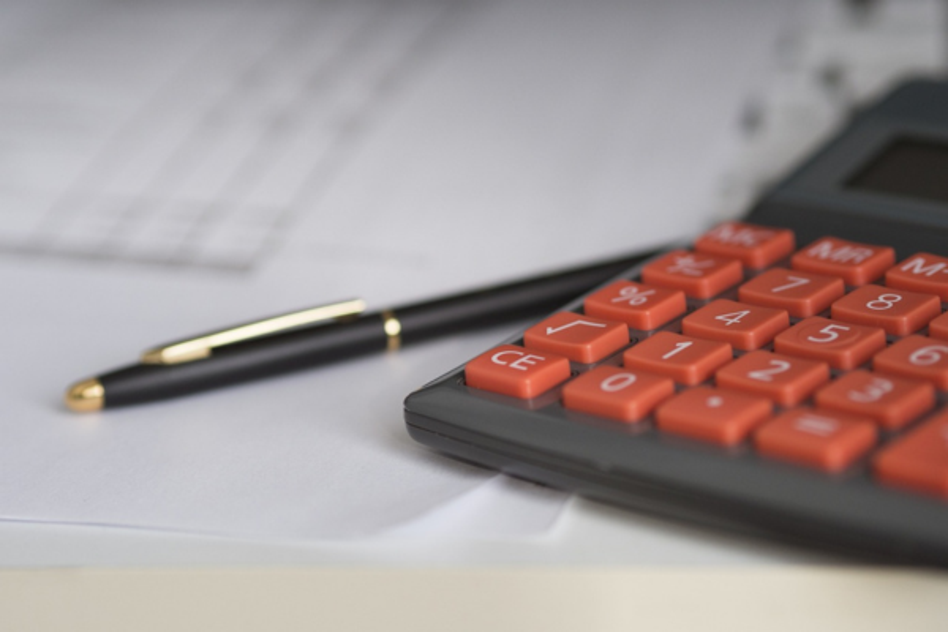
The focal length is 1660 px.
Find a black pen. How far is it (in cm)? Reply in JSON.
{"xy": [326, 338], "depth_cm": 27.5}
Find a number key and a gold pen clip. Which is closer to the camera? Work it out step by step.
Number key: pixel (877, 397), depth ≈ 21.7 cm
Gold pen clip: pixel (248, 332), depth ≈ 27.3 cm
Comparison: 21.7 < 27.3
Closer to the camera: number key
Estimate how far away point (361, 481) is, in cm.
23.9
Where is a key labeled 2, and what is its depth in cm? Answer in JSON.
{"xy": [774, 376], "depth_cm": 22.5}
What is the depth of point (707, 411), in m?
0.220
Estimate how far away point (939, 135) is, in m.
0.295
